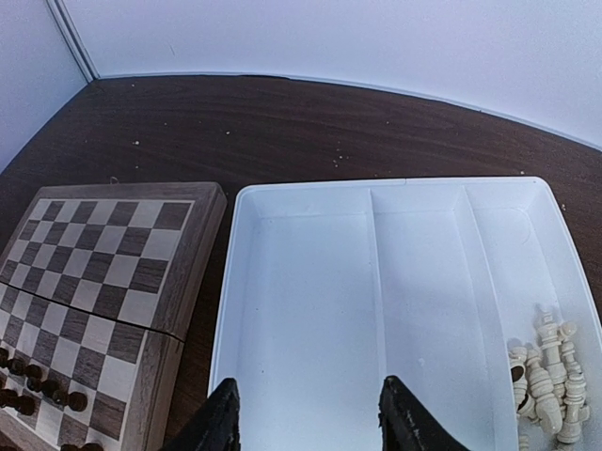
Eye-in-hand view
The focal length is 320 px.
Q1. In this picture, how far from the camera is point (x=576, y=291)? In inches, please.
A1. Close to 7.0 inches.

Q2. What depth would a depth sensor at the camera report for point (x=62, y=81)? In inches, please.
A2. Estimated at 21.7 inches.

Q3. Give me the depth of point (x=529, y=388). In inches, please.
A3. Estimated at 6.4 inches.

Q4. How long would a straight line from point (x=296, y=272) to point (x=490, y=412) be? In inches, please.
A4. Best guess: 7.1 inches.

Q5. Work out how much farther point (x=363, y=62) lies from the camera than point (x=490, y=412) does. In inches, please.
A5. 9.2 inches more distance.

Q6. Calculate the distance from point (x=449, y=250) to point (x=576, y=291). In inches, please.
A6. approx 4.5 inches

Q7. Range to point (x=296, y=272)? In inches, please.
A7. The camera is 9.7 inches from point (x=296, y=272).

